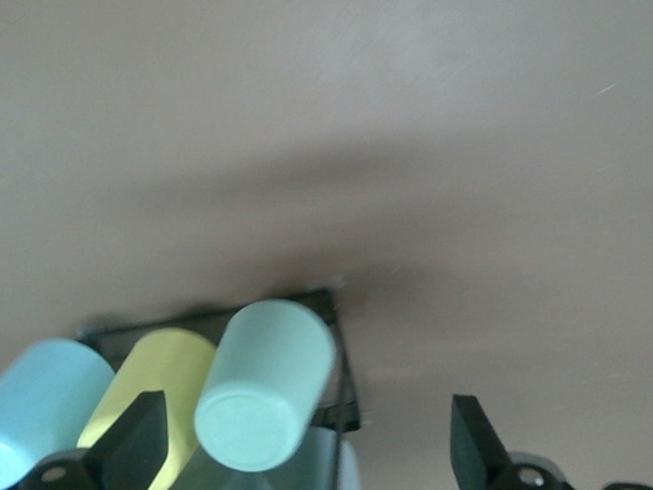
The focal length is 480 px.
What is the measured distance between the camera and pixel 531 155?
0.36 m

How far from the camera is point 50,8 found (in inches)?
13.79

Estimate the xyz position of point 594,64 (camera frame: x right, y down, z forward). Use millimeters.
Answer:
(196, -132, 338)

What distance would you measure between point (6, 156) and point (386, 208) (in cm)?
30.1

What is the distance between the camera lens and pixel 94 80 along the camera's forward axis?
0.36 m

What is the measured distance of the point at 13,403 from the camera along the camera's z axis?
0.28 metres

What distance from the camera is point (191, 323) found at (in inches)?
16.37

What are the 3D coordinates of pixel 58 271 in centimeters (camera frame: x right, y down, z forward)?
(-22.3, 2.2, 41.0)

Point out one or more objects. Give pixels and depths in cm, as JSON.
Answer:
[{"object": "green cup", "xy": [265, 384], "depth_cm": 25.4}]

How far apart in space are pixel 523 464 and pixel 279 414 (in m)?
0.16

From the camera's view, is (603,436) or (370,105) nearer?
(370,105)

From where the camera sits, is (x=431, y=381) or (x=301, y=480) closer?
(x=301, y=480)

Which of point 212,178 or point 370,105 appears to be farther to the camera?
point 212,178

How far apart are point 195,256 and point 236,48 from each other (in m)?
0.17

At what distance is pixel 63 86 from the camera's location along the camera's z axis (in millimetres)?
366

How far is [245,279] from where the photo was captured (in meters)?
0.40

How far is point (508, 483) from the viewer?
0.10m

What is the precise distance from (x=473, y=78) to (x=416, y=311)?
189 millimetres
